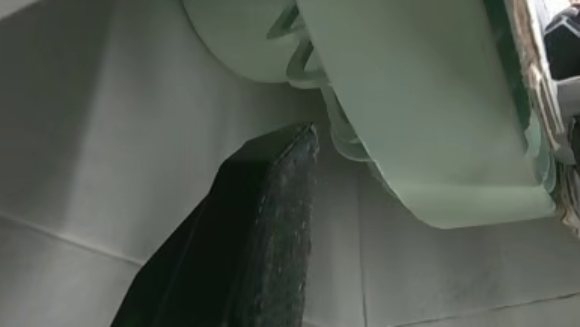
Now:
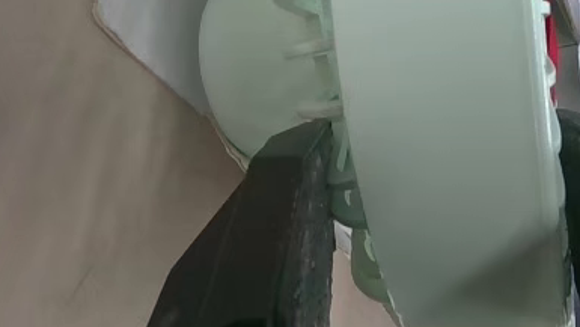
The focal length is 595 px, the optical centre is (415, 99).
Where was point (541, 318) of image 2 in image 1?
moved
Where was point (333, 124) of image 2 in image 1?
moved
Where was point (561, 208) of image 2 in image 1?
moved
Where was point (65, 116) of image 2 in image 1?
out of view
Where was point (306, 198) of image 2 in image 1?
on the gripper
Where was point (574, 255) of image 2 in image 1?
on the gripper
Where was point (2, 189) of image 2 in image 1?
out of view
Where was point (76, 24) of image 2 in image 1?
out of view
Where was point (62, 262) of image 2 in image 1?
out of view
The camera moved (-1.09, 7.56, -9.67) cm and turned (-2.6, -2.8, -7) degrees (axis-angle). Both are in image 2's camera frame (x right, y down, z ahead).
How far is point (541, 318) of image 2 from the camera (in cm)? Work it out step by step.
Same point in image 1: it moved, so can't triangulate
Estimated depth ≈ 8.5 cm
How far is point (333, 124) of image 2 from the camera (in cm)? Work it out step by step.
Same point in image 1: it moved, so can't triangulate
Estimated depth ≈ 8.8 cm
